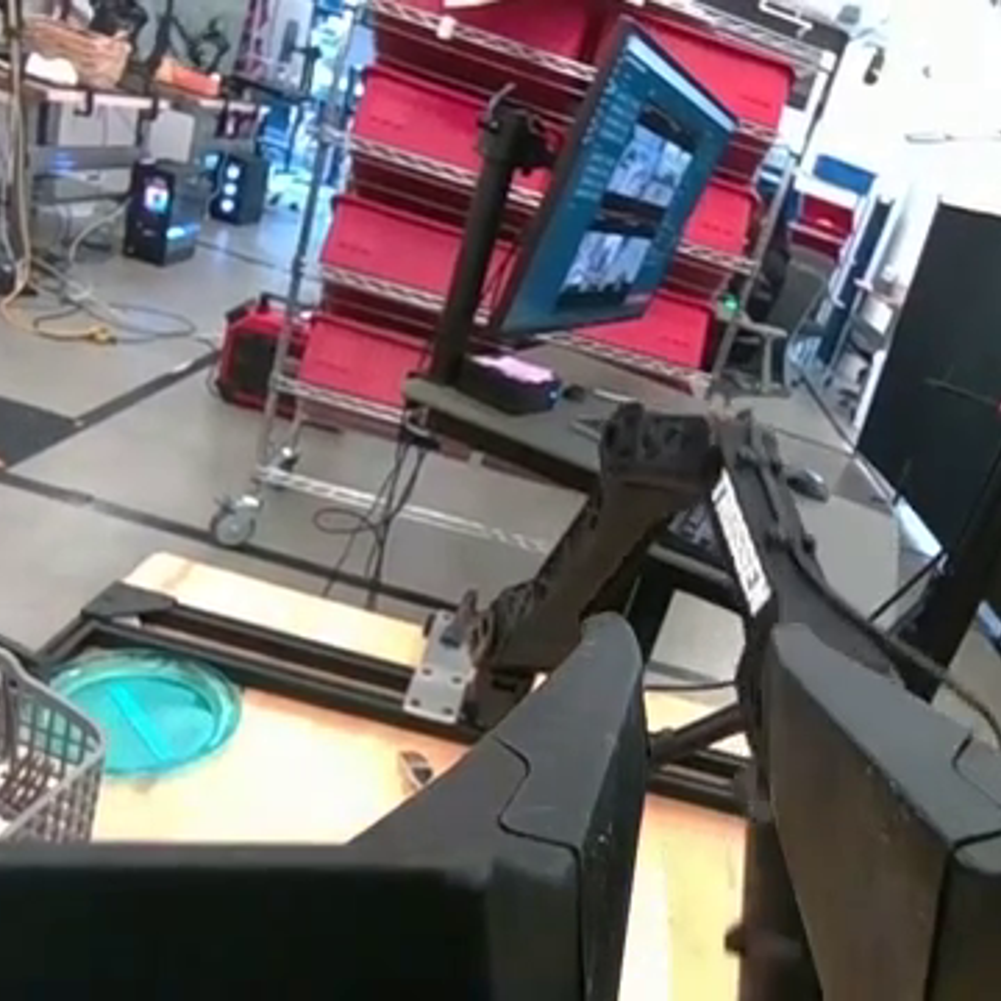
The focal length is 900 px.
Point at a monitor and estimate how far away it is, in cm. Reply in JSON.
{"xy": [643, 143], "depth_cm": 128.6}
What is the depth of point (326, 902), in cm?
3.5
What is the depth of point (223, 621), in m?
0.860
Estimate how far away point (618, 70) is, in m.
1.081
